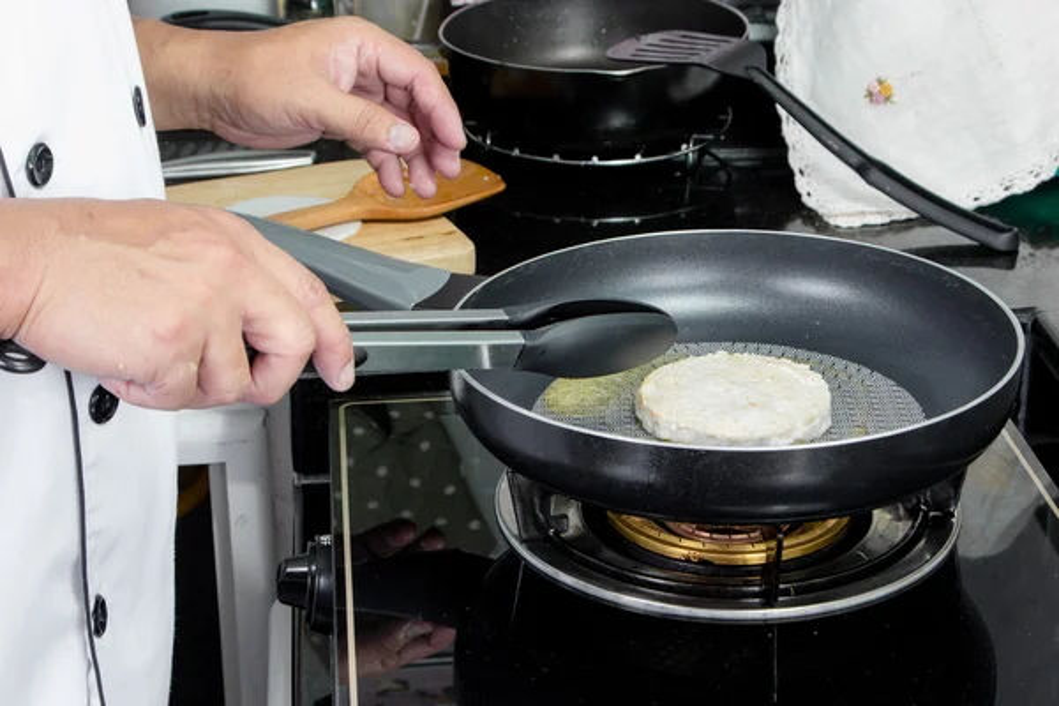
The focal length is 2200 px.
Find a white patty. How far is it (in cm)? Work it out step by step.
Location: (735, 401)
Opposite edges: (636, 401), (830, 403)
Apparent span = √((830 − 636)² + (403 − 401)²) = 194 px
Physical span ≈ 9.8 cm
Distance from the camera = focal length × physical span ÷ apparent span = 2200 × 9.8 ÷ 194 = 111.1 cm
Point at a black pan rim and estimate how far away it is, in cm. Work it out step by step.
Location: (765, 450)
Opposite edges: (452, 371), (1024, 350)
Apparent span = √((1024 − 452)² + (371 − 350)²) = 572 px
Physical span ≈ 27.0 cm
Distance from the camera = focal length × physical span ÷ apparent span = 2200 × 27.0 ÷ 572 = 103.8 cm
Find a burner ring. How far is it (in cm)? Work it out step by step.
Location: (694, 595)
Opposite edges: (507, 542), (934, 570)
Apparent span = √((934 − 507)² + (570 − 542)²) = 428 px
Physical span ≈ 20.8 cm
Distance from the camera = focal length × physical span ÷ apparent span = 2200 × 20.8 ÷ 428 = 106.9 cm
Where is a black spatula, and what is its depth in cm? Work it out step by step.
Location: (812, 122)
Opposite edges: (646, 34), (1013, 249)
Apparent span = √((1013 − 646)² + (249 − 34)²) = 425 px
Physical span ≈ 27.3 cm
Distance from the camera = focal length × physical span ÷ apparent span = 2200 × 27.3 ÷ 425 = 141.3 cm
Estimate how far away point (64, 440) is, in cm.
104.4
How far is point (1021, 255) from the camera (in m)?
1.403
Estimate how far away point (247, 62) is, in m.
1.211
